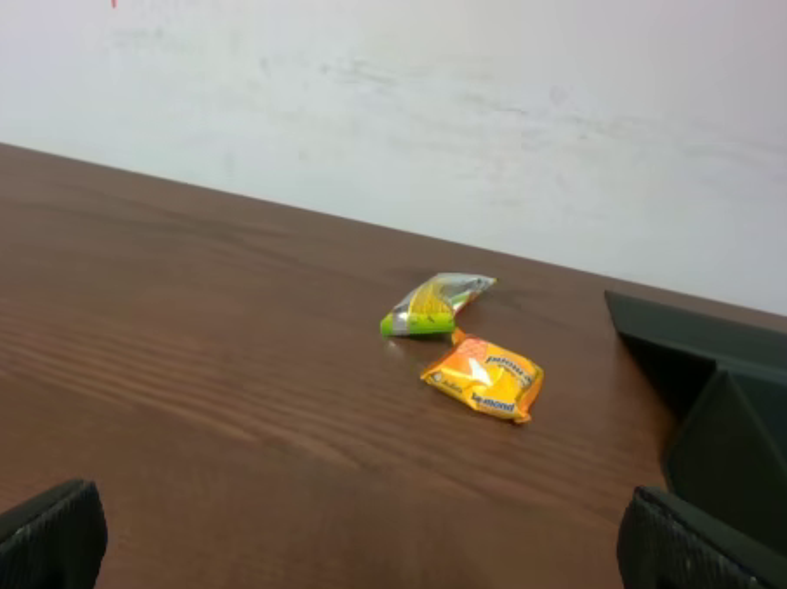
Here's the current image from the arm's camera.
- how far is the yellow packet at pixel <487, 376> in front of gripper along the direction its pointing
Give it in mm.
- Something like 252 mm.
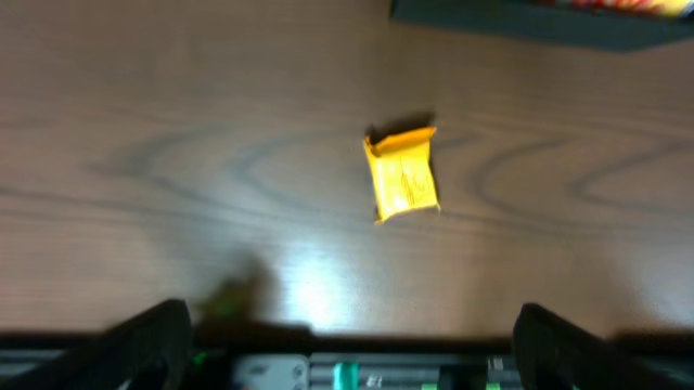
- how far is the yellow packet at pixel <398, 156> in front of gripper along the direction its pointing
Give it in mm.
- Something like 200 mm.
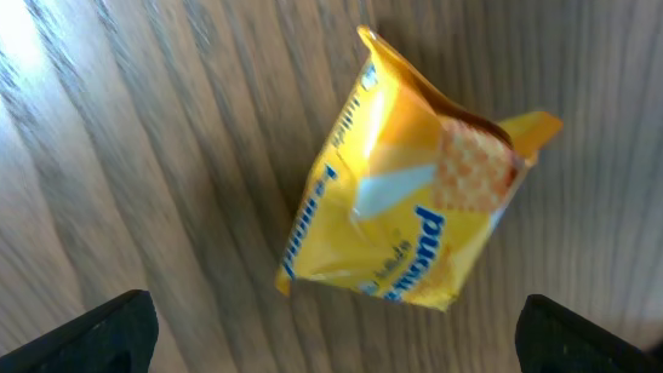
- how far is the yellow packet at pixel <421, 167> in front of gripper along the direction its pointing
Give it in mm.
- Something like 17 mm.
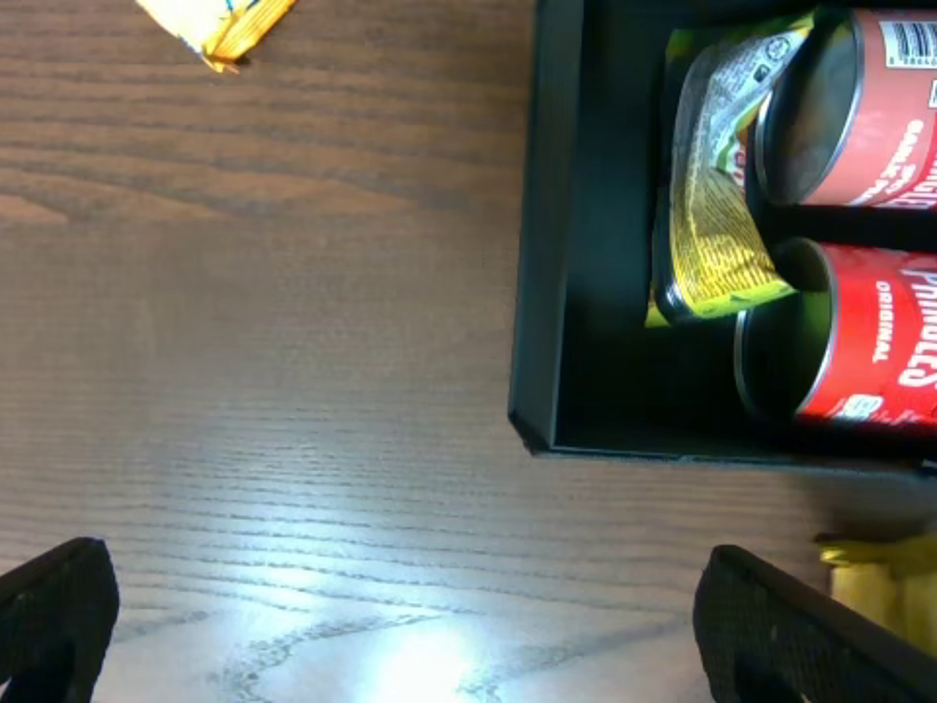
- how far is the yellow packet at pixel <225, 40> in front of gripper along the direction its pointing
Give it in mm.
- Something like 224 mm.
